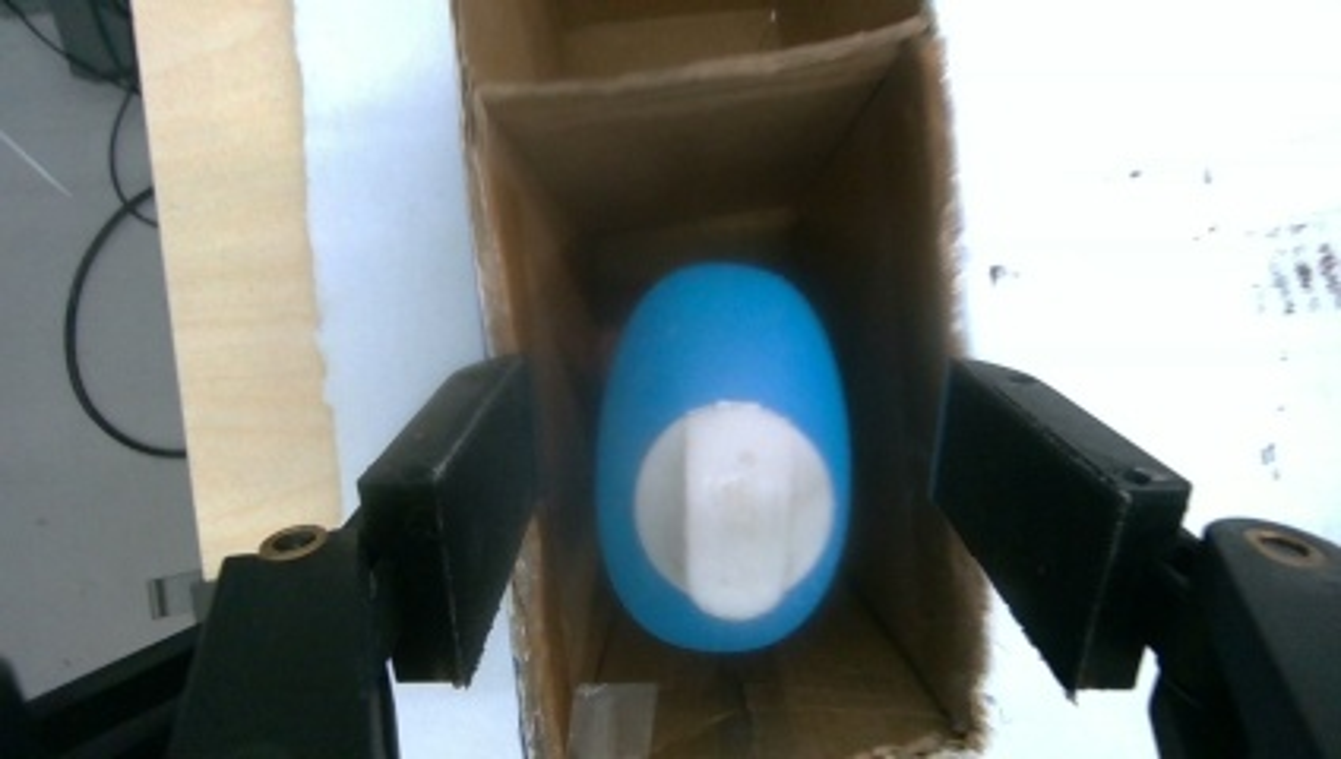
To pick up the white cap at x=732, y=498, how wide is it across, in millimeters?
33mm
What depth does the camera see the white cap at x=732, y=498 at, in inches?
4.4in
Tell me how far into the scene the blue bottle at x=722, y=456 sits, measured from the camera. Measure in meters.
0.113m
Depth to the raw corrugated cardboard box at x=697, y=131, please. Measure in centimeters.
17.0cm
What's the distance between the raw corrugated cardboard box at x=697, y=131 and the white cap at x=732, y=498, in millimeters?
100mm
